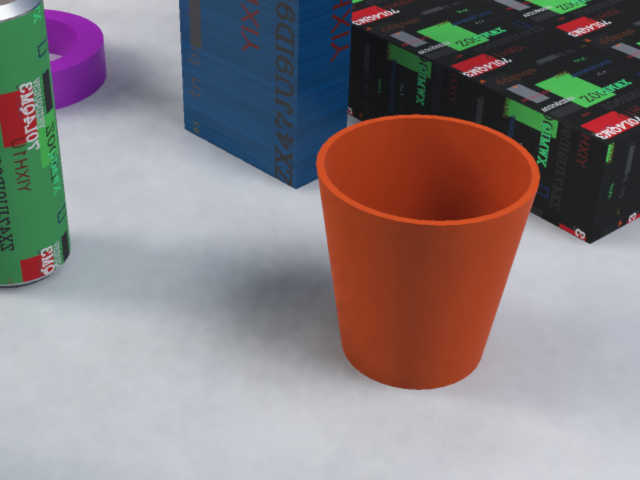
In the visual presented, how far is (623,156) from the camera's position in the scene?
549 millimetres

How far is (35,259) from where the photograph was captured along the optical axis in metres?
0.516

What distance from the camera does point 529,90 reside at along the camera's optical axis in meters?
0.580

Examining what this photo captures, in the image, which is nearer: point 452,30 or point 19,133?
point 19,133

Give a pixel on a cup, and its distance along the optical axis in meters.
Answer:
(414,268), 0.427 meters

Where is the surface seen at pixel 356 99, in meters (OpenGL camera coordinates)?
(0.021, 0.082, -0.666)

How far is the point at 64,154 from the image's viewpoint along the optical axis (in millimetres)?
628

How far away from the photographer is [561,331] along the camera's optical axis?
507 mm

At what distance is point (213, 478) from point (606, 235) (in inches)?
9.91

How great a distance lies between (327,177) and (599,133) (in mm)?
168

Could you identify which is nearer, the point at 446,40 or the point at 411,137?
the point at 411,137

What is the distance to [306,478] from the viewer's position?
427mm

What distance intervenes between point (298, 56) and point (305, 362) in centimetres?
16.1

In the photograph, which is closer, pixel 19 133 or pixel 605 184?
pixel 19 133

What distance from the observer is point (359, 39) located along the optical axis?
0.645 meters

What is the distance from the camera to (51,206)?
0.511 metres

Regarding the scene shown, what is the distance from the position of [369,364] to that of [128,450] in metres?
0.103

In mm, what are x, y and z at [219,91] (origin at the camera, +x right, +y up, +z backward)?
(-54, 80, -618)
